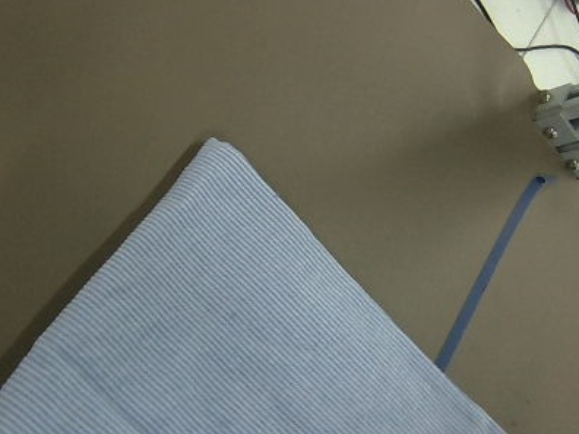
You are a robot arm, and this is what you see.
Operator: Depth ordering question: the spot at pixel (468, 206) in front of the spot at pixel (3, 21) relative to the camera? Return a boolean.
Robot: False
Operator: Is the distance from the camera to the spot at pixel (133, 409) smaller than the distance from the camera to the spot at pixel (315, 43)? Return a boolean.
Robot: True
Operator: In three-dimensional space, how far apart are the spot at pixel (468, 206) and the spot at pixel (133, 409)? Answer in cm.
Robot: 26.6
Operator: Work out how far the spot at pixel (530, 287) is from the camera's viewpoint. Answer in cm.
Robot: 48.9
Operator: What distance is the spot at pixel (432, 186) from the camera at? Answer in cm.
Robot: 44.8
